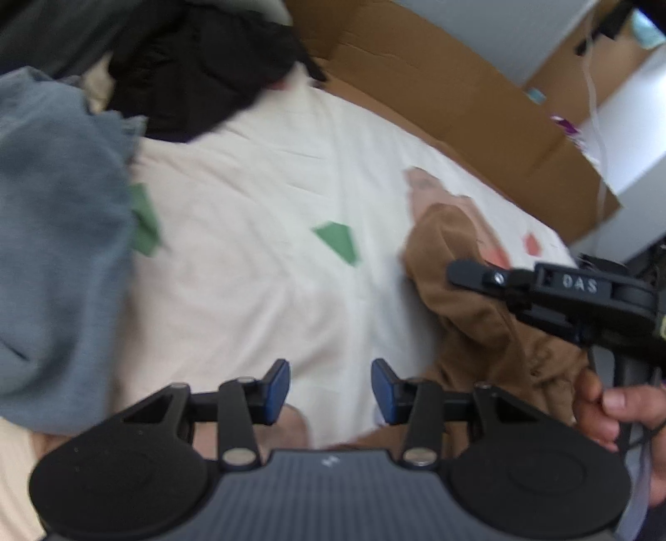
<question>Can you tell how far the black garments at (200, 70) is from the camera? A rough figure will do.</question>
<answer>258 mm</answer>
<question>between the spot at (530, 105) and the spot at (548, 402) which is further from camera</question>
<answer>the spot at (530, 105)</answer>
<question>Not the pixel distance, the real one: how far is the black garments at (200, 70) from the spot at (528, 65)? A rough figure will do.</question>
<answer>614 mm</answer>
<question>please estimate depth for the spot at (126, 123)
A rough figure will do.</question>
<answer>234 mm</answer>
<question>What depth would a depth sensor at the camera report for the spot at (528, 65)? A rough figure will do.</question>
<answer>400 mm</answer>
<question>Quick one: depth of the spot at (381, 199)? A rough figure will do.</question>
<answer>359 mm</answer>
